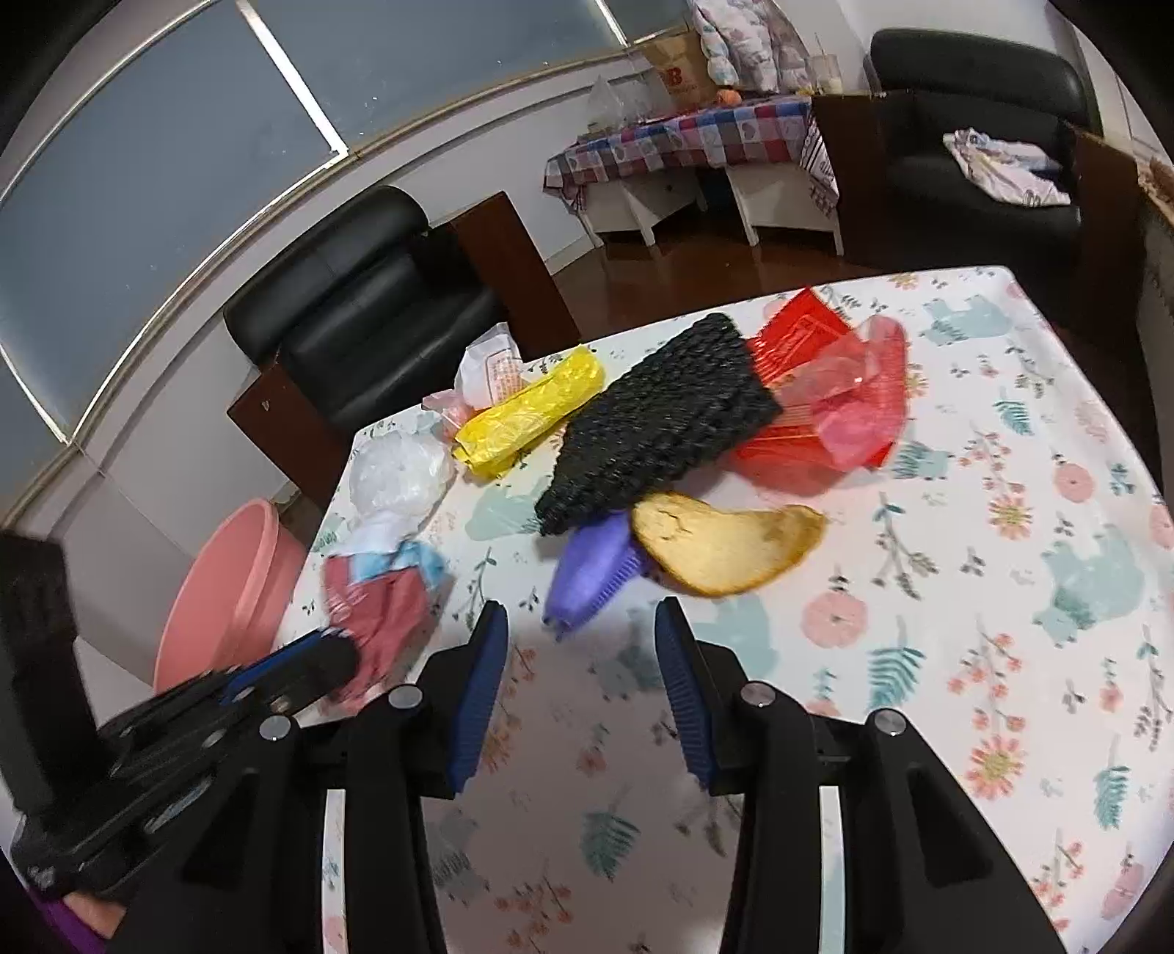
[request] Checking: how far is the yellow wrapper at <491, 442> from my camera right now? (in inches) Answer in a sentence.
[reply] In this image, the depth of the yellow wrapper at <491, 442> is roughly 9 inches.
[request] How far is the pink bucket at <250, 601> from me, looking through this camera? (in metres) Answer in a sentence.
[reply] The pink bucket at <250, 601> lies at roughly 0.24 metres from the camera.
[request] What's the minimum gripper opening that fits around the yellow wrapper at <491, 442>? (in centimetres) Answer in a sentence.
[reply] The breadth of the yellow wrapper at <491, 442> is about 3 centimetres.
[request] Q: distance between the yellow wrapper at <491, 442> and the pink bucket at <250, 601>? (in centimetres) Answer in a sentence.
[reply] Measured in 3D, the distance from the yellow wrapper at <491, 442> to the pink bucket at <250, 601> is 20 centimetres.
